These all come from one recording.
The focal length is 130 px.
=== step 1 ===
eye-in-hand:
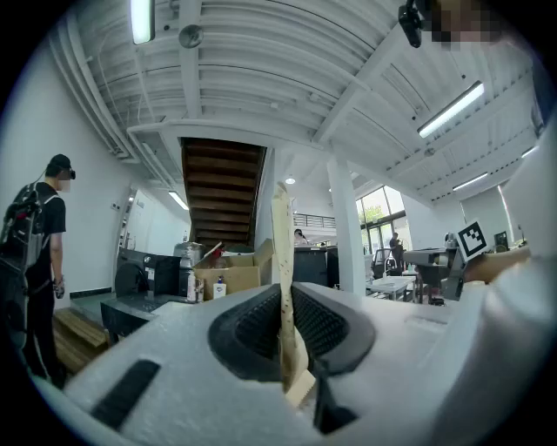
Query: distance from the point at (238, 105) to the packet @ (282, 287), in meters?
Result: roughly 1.94 metres
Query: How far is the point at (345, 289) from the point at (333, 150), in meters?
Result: Estimated: 1.92 metres.
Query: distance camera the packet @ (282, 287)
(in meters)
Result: It's 0.10 metres away.
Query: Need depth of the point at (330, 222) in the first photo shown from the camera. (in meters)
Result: It's 5.87 metres away.
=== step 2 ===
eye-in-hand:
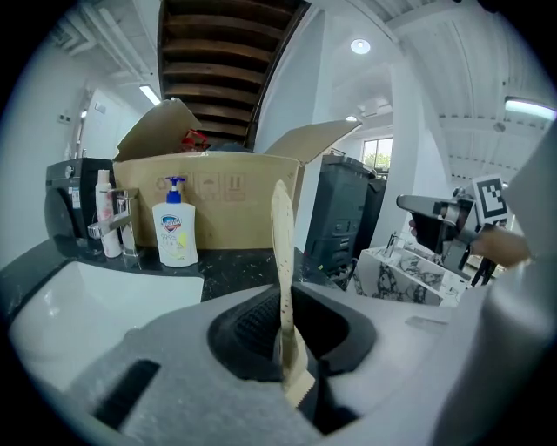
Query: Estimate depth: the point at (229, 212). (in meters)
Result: Somewhere near 0.32 metres.
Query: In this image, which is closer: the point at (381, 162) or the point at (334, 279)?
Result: The point at (334, 279) is the nearer one.
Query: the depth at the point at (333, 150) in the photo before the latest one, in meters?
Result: Looks like 1.77 metres.
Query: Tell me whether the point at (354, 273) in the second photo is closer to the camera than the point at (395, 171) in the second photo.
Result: yes
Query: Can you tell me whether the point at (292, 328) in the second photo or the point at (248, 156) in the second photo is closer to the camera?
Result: The point at (292, 328) in the second photo is closest.
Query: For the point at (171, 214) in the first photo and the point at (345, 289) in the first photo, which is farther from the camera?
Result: I think the point at (171, 214) in the first photo.
